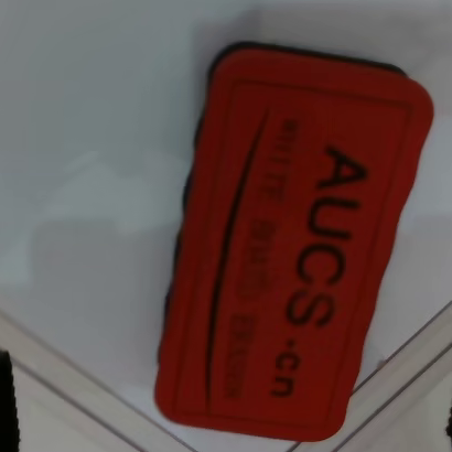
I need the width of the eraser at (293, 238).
5.5 centimeters
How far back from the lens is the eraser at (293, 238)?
17.6 centimeters
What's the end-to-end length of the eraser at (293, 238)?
11.0 centimeters
